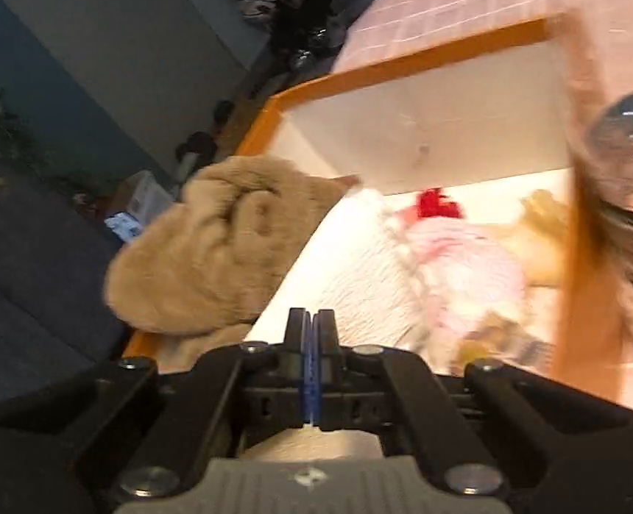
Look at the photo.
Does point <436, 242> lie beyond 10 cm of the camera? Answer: yes
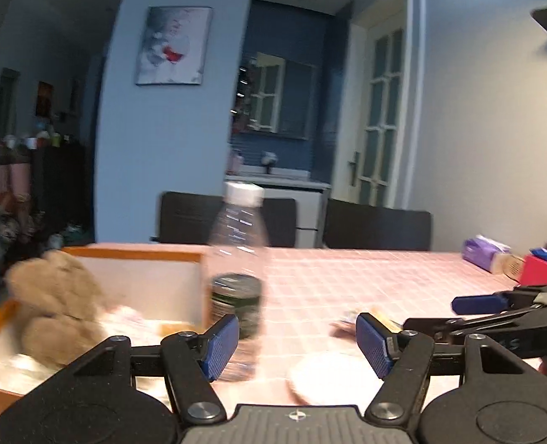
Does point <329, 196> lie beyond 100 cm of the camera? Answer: yes
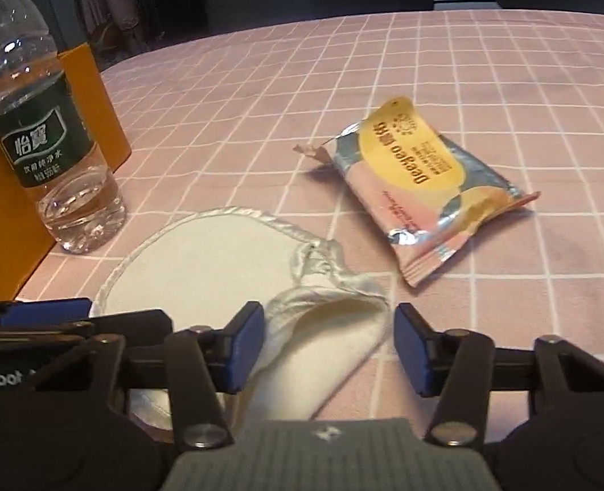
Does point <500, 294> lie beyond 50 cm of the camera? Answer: no
